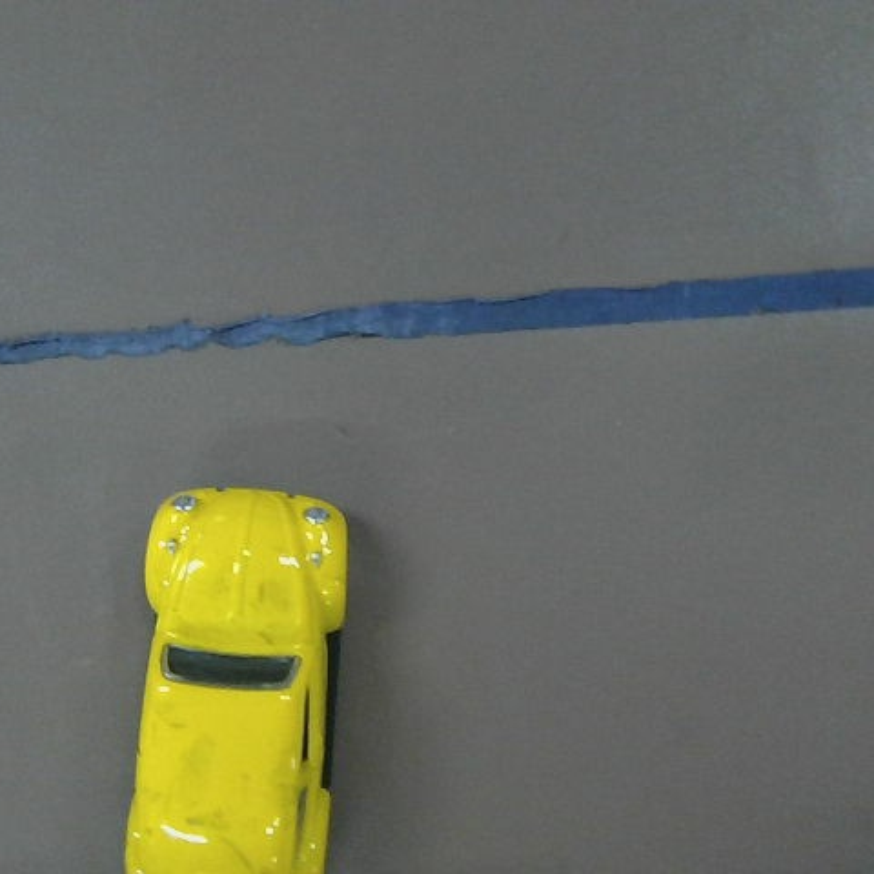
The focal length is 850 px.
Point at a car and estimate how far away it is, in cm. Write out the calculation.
Position in the image: (244, 563)
Opposite edges: (146, 677), (331, 691)
Apparent size = sqrt((331 - 146)^2 + (691 - 677)^2) = 186 px
Real size ≈ 4.2 cm
Depth = focal length * real size / apparent size = 850 * 4.2 / 186 = 19.2 cm
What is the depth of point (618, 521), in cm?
21.3
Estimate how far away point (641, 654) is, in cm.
21.1
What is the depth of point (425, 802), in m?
0.212
